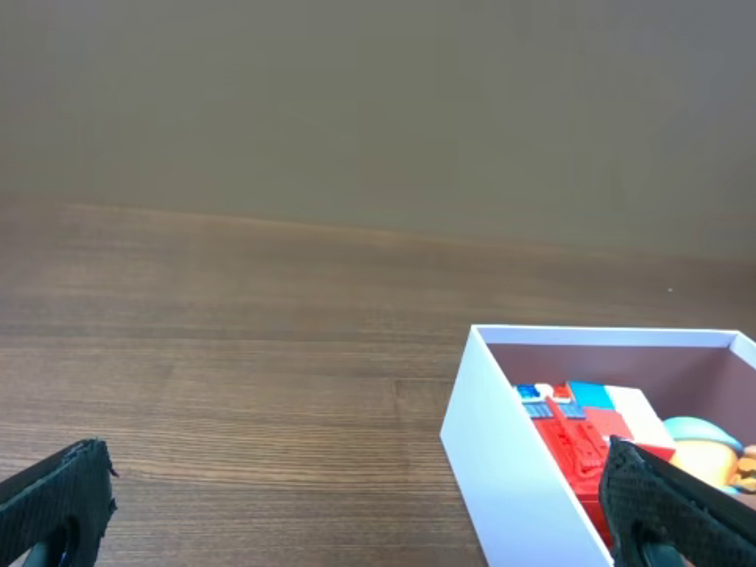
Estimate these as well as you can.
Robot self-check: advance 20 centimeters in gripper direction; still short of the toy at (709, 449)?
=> No
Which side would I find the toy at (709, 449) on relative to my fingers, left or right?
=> Right
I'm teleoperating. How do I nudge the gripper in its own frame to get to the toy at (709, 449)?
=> 20.5 centimeters right / 14.3 centimeters down / 15.2 centimeters forward
